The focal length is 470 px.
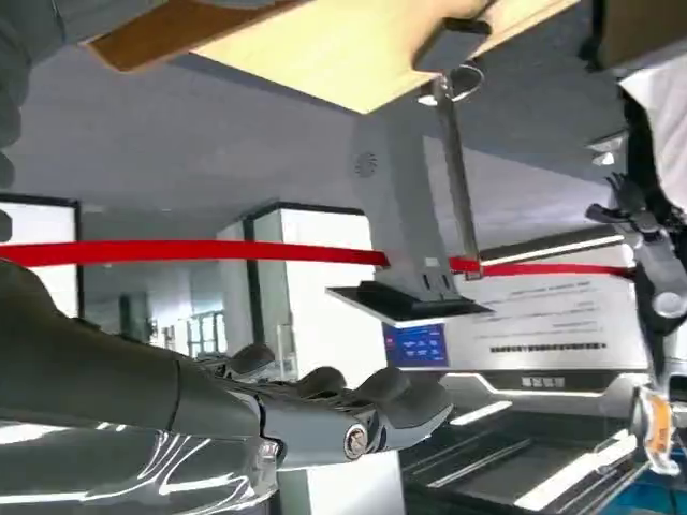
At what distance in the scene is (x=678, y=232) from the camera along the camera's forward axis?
1.685 metres

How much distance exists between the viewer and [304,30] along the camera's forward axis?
430 millimetres

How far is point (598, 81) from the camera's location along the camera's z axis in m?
2.364

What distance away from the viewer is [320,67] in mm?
499

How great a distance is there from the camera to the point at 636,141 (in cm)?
173.7

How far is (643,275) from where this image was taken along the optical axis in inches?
66.44

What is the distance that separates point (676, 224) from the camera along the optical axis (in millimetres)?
1685
